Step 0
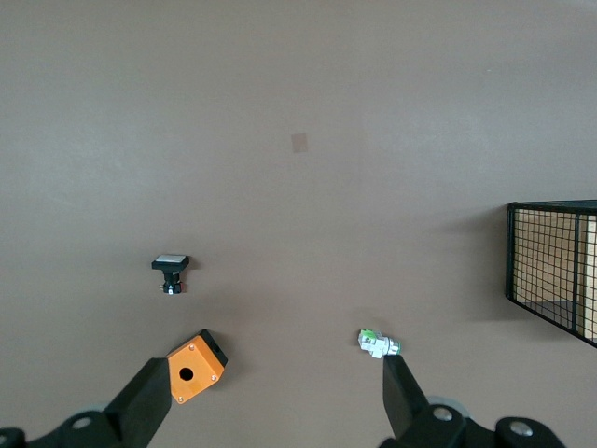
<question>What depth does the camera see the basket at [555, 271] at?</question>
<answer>47 cm.</answer>
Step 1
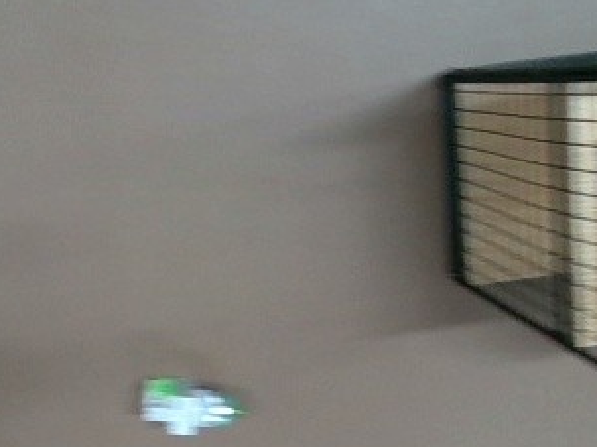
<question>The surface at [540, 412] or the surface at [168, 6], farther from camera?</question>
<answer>The surface at [540, 412].</answer>
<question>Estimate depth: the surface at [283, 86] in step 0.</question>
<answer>56 cm.</answer>
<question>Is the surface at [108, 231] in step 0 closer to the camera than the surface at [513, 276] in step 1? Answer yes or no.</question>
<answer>No.</answer>
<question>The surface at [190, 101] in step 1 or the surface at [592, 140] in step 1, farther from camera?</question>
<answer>The surface at [190, 101] in step 1.</answer>
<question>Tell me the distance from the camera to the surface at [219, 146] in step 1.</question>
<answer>55 cm.</answer>
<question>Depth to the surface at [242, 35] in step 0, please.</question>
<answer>55 cm.</answer>
